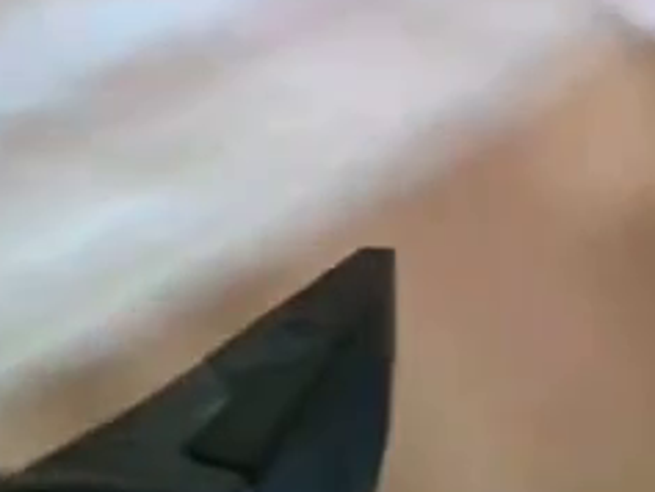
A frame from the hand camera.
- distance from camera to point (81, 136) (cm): 20.6
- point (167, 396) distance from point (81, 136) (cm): 14.5
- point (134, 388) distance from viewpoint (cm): 22.1
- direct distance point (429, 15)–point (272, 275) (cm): 7.2
